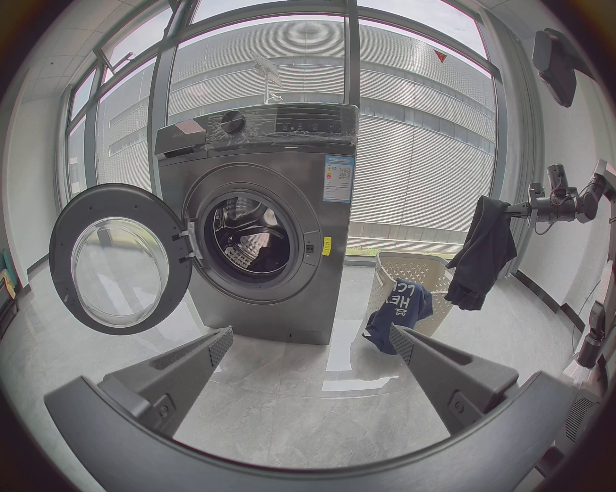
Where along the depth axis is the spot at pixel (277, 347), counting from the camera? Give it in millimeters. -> About 641 mm.
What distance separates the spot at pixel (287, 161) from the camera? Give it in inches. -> About 14.4 in.
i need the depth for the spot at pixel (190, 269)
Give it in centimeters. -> About 48.7 cm.
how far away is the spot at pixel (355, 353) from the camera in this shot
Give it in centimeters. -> About 61.7 cm.
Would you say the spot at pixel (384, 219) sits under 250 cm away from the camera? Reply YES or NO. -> YES.
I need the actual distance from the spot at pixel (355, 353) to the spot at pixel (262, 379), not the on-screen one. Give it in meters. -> About 0.388 m.
